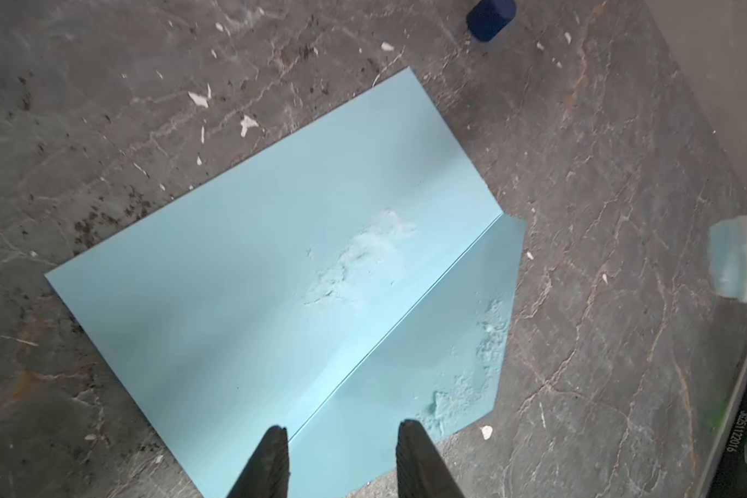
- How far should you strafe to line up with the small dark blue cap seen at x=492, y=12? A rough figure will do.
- 11 centimeters right, roughly.
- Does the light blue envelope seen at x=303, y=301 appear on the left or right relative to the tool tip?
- From what I can see, left.
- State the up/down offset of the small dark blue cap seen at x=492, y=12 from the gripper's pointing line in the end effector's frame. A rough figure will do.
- Target offset 11 centimeters up.
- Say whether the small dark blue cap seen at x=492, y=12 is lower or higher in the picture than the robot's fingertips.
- In the picture, the small dark blue cap seen at x=492, y=12 appears higher than the robot's fingertips.
